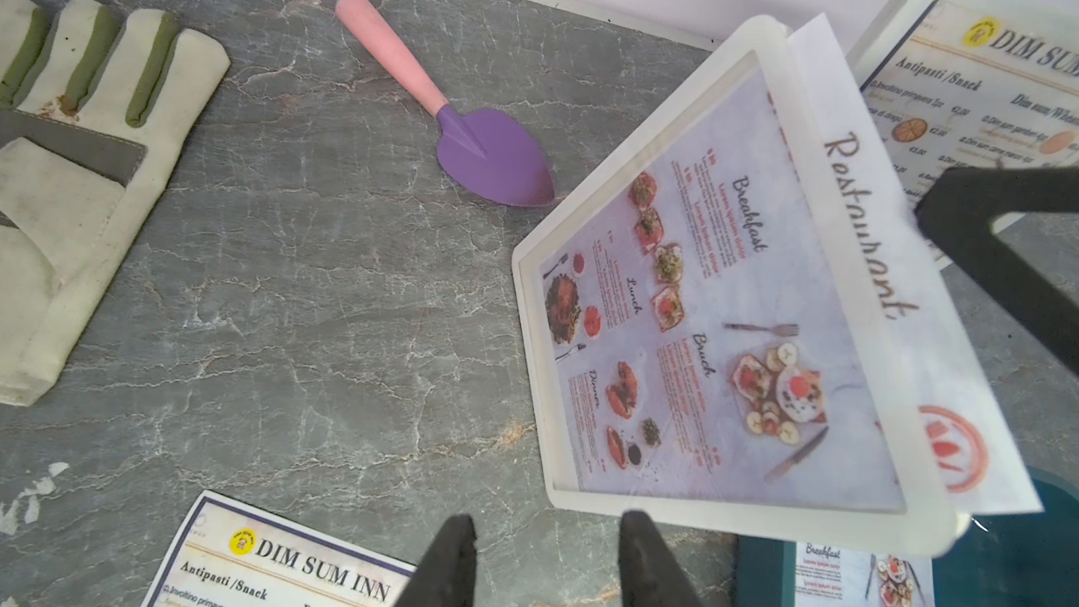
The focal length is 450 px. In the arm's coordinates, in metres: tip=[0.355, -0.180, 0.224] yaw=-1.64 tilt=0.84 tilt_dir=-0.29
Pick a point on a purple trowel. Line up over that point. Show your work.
Purple trowel: at (488, 157)
Spot straight below the gripper: (463, 487)
Gap right in the image ≈ 0.006 m
Gap up in the image ≈ 0.226 m
Image right, in the arm's axes = (cos(yaw), sin(yaw)) = (cos(-1.64), sin(-1.64)) = (-0.069, -0.998)
Image up, in the arm's axes = (-sin(yaw), cos(yaw)) = (0.998, -0.069)
Move = gap right * image right + gap up * image up = 0.006 * (-0.069, -0.998) + 0.226 * (0.998, -0.069) = (0.225, -0.022) m
New position = tip + move = (0.355, -0.180) + (0.225, -0.022) = (0.580, -0.202) m
Distance to move = sqrt(0.225^2 + (-0.022)^2) = 0.226 m
Lined up before the move (within 0.02 m)? 0.226 >= 0.02, so no
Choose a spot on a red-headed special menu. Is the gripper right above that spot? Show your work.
Red-headed special menu: at (715, 337)
Spot straight below the gripper: (463, 487)
Gap right in the image ≈ 0.084 m
Gap up in the image ≈ 0.058 m
Image right, in the arm's axes = (cos(yaw), sin(yaw)) = (cos(-1.64), sin(-1.64)) = (-0.069, -0.998)
Image up, in the arm's axes = (-sin(yaw), cos(yaw)) = (0.998, -0.069)
Move = gap right * image right + gap up * image up = 0.084 * (-0.069, -0.998) + 0.058 * (0.998, -0.069) = (0.052, -0.088) m
New position = tip + move = (0.355, -0.180) + (0.052, -0.088) = (0.407, -0.268) m
Distance to move = sqrt(0.052^2 + (-0.088)^2) = 0.102 m
Lined up (within 0.02 m)? 0.102 >= 0.02, so no
